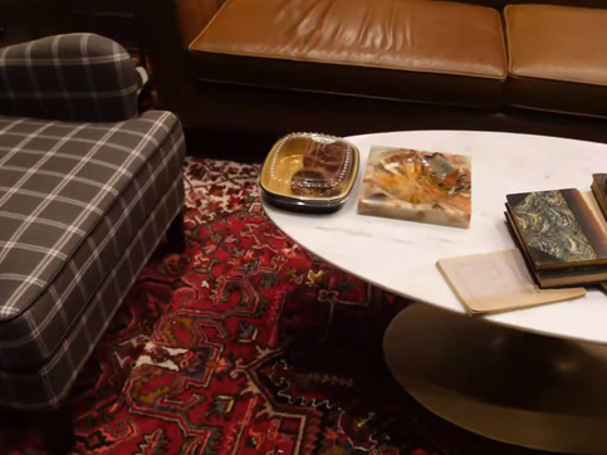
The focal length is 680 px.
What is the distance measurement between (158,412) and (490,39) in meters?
1.42

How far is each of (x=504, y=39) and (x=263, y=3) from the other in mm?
772

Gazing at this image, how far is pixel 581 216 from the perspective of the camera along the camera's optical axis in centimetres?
123

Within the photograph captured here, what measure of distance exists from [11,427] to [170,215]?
22.7 inches

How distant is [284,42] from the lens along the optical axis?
2.01 meters

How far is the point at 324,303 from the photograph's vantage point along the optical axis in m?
1.74

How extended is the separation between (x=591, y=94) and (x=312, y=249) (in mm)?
1097

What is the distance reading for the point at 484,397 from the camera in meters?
1.48

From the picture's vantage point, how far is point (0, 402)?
1.30 meters

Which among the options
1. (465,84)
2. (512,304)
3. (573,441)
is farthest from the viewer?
(465,84)

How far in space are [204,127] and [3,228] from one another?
1.00 m

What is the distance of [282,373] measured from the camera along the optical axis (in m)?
1.56

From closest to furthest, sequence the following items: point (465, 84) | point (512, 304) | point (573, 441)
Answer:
1. point (512, 304)
2. point (573, 441)
3. point (465, 84)

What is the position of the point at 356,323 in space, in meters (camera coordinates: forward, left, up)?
(1.69, -0.13, -0.24)

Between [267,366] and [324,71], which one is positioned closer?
[267,366]

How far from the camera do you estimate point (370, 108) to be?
204 cm

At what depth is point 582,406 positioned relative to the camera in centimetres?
146

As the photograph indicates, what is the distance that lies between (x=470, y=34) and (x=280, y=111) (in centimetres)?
62

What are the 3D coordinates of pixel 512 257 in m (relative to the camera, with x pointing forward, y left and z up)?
(1.20, -0.37, -0.05)

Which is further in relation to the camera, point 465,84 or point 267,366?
point 465,84

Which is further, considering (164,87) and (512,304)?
(164,87)

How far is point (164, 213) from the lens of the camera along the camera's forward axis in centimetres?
164

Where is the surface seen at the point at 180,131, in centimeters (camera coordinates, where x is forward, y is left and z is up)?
(168, 30, 24)
